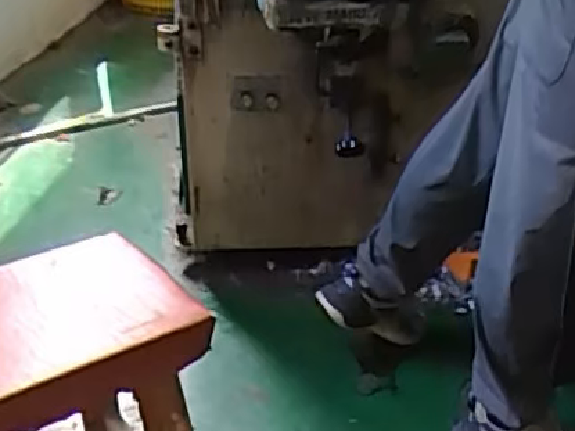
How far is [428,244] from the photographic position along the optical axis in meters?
1.438

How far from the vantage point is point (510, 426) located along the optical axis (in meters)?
1.281

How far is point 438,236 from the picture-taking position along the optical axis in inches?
55.66

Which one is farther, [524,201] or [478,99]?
[478,99]

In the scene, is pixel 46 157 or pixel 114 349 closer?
pixel 114 349

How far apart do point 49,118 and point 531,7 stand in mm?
2090

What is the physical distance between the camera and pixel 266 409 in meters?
1.442

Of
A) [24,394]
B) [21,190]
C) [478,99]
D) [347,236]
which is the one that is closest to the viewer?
[24,394]

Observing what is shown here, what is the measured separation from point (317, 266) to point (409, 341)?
36.4 centimetres

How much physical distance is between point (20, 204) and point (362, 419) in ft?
4.299

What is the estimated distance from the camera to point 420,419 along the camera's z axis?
146.2 cm

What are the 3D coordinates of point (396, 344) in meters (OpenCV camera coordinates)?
(0.224, 0.265, 1.606)

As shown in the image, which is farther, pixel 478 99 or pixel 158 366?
pixel 478 99

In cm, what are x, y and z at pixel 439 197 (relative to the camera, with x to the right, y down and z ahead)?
(26.4, -3.1, 136.3)

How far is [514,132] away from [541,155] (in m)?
0.078

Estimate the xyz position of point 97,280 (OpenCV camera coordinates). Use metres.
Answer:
(-0.213, 0.075, 0.928)

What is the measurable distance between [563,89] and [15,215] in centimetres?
166.4

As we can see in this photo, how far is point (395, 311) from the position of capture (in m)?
1.562

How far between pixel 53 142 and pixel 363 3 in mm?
1443

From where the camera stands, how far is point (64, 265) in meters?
0.957

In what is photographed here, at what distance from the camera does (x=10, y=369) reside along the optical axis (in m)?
0.802

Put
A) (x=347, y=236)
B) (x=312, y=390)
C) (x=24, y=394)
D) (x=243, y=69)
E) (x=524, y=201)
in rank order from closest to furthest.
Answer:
(x=24, y=394) → (x=524, y=201) → (x=312, y=390) → (x=243, y=69) → (x=347, y=236)

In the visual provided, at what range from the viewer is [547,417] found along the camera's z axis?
1.385 meters
